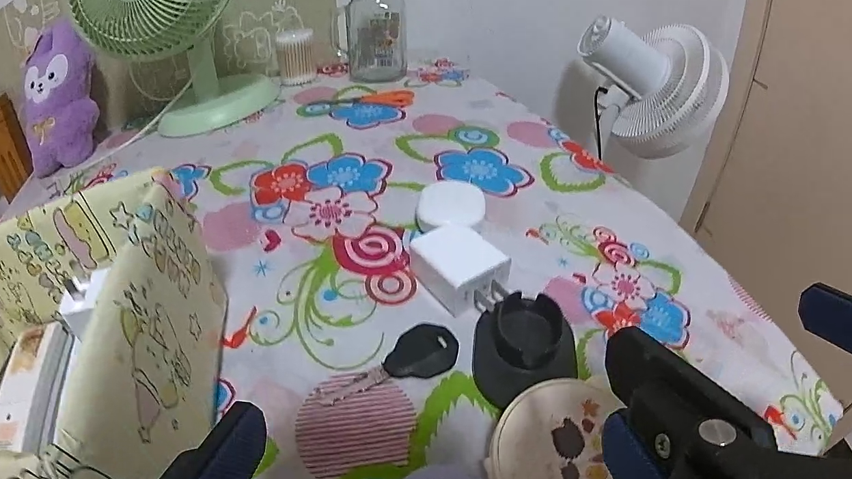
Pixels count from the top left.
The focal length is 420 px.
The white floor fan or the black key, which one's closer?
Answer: black key
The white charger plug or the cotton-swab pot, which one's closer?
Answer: white charger plug
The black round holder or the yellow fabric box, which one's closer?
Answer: yellow fabric box
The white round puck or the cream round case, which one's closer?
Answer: cream round case
